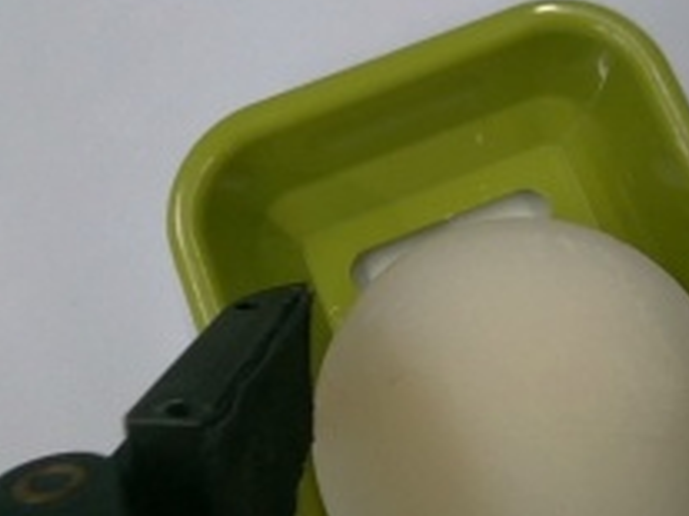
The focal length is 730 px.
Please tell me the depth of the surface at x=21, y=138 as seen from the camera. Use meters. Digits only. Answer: 0.183
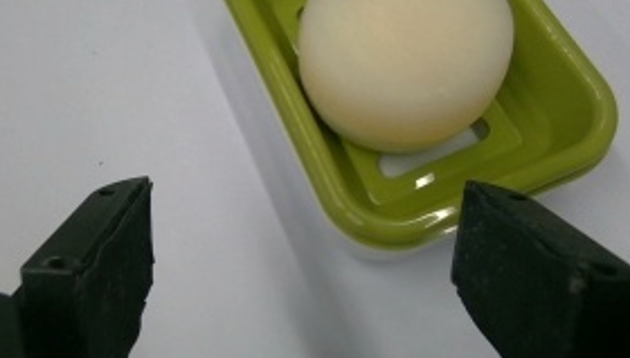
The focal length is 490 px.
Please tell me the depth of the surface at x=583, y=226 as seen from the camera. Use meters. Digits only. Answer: 0.178
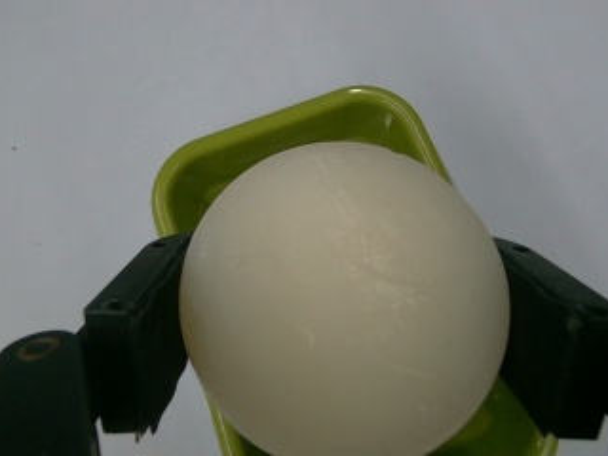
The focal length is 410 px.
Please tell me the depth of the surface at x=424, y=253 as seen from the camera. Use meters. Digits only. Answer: 0.072
